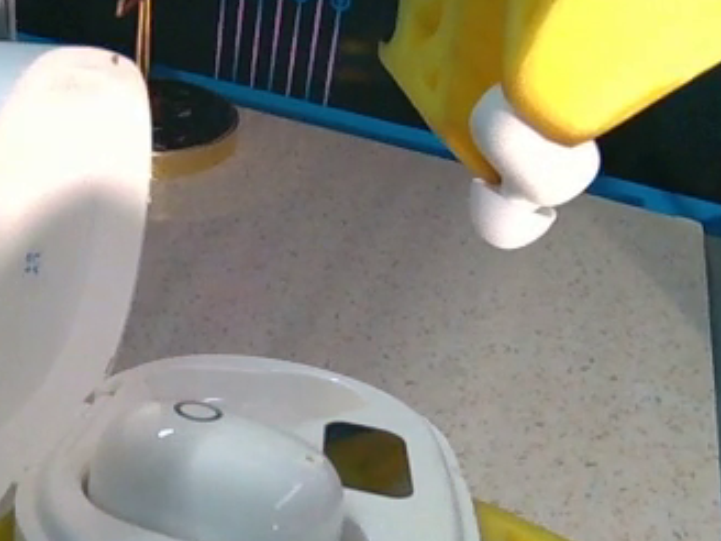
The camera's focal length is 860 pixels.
What depth does the camera see point 504,390 at? Give it in centimetres. Leave out the unit.

46.2

Let me know the depth of point 82,392. Give it in centimetres. Leave out the unit.

9.1

What is the direct line distance between point 603,315 and point 504,390? Give it in centimetres. Leave out the unit.

11.1

